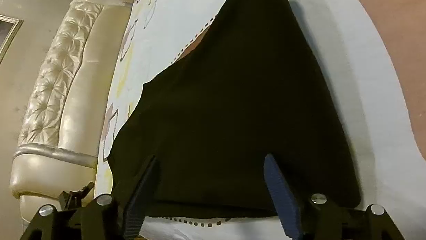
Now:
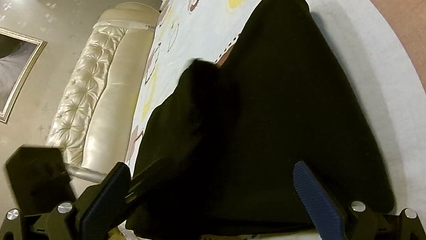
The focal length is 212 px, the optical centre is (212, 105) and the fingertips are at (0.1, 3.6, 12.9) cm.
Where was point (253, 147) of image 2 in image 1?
[225, 135]
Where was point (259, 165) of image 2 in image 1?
[230, 152]
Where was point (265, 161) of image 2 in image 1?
[236, 149]
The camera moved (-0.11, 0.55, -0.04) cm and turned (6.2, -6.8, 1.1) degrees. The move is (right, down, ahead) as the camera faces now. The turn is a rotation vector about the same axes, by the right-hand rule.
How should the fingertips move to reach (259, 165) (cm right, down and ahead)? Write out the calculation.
In image 1: (230, 152)
Lens distortion: too large to triangulate
Estimated depth ≈ 14.4 cm
Right of the camera ≈ 3.3 cm
Down from the camera ≈ 4.2 cm
From the fingertips = (right, down, depth) - fingertips = (3.3, 4.2, 14.4) - (0.1, 3.6, 12.9) = (3.2, 0.6, 1.5) cm
Between the fingers? maybe
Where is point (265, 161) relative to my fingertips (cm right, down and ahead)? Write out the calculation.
In image 1: (236, 149)
Lens distortion: too large to triangulate
Estimated depth ≈ 14.1 cm
Right of the camera ≈ 3.7 cm
Down from the camera ≈ 3.9 cm
From the fingertips = (right, down, depth) - fingertips = (3.7, 3.9, 14.1) - (0.1, 3.6, 12.9) = (3.6, 0.3, 1.2) cm
Between the fingers? maybe
